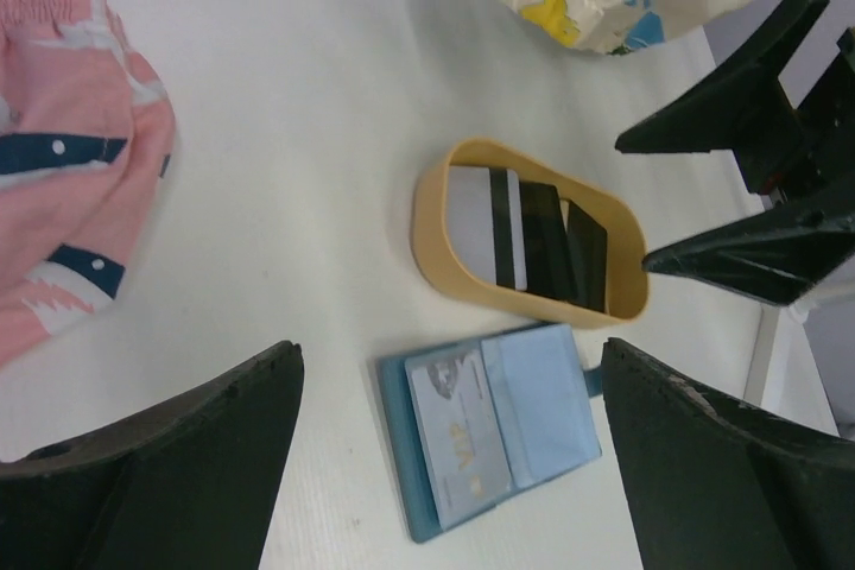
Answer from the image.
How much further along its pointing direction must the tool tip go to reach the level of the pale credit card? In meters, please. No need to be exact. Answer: 0.06 m
